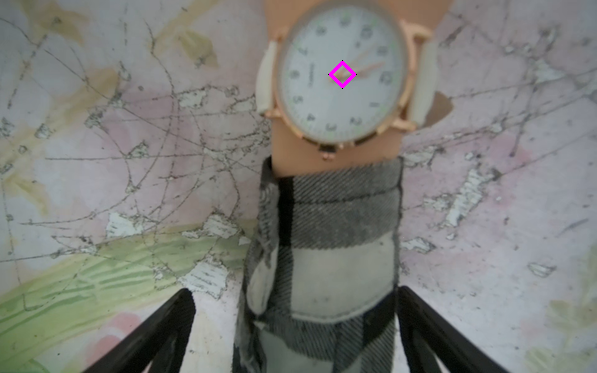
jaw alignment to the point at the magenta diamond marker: right by 1.3 cm; up by 8.7 cm
